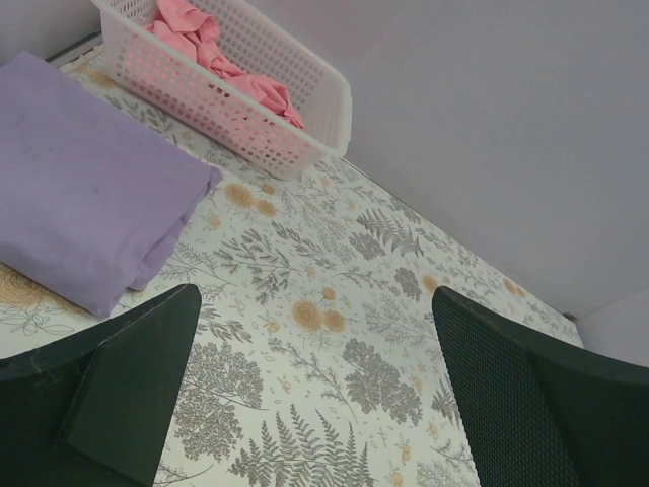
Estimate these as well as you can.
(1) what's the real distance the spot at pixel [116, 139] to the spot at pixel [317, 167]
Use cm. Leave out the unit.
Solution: 33.8
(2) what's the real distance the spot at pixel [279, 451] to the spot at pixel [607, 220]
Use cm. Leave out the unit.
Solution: 77.8
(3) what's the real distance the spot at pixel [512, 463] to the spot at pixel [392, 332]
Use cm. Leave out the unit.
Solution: 46.9
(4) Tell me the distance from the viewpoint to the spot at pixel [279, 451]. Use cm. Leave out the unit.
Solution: 36.0
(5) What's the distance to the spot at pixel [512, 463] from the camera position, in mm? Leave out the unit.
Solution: 88
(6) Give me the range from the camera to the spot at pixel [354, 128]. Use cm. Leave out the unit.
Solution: 73.9
